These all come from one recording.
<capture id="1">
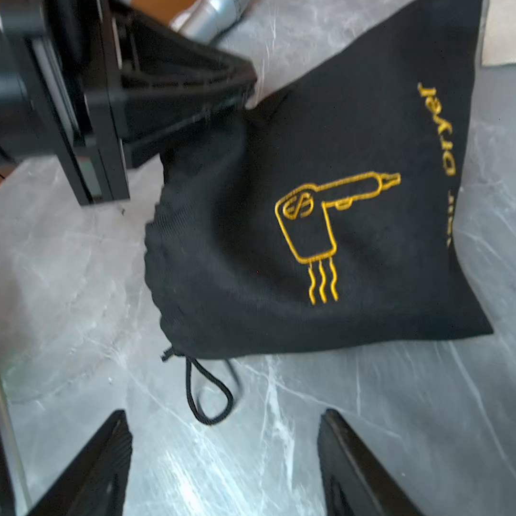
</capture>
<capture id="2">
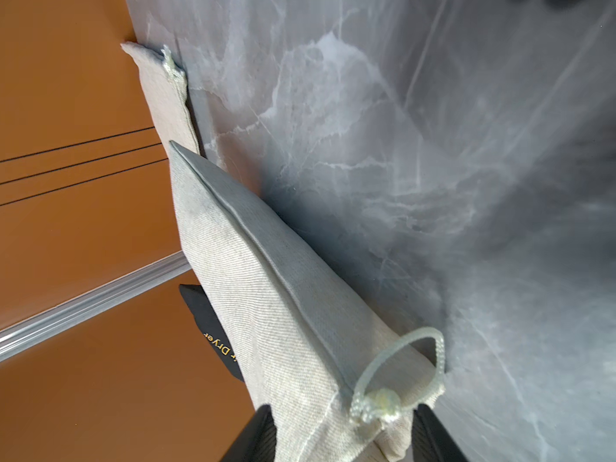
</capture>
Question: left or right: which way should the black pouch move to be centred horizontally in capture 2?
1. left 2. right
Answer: 2

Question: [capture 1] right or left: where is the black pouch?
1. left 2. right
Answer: 2

